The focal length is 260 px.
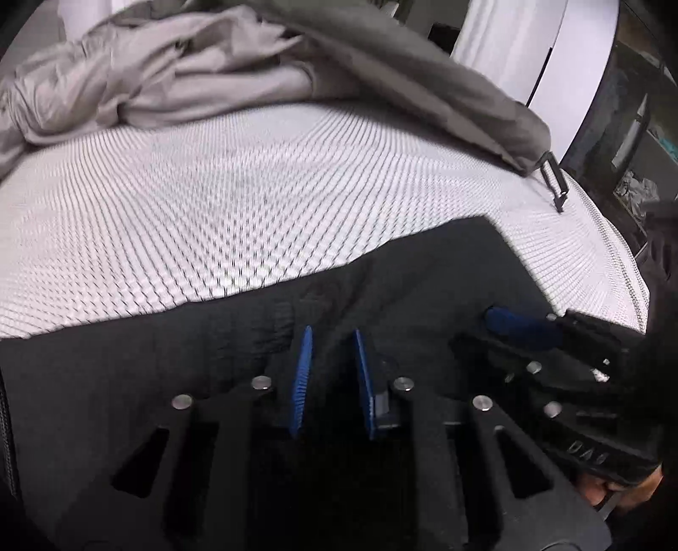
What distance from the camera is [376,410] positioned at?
0.070 meters

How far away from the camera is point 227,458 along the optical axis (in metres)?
0.048

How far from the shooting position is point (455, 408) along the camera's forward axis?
2.60 inches

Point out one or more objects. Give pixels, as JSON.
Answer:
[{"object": "black pants", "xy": [424, 271]}]

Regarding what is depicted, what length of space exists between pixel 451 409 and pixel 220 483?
6.6cm

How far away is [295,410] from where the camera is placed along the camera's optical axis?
72 millimetres

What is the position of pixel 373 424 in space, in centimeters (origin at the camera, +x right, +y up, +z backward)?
(1.1, -4.4, -6.6)

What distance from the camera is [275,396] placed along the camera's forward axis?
0.246 ft

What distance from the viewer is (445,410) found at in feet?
0.215

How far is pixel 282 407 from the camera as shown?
71mm

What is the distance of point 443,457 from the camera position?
4.8 cm

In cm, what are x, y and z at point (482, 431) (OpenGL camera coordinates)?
(4.2, -4.5, -5.4)

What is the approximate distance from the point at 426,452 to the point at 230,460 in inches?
1.89
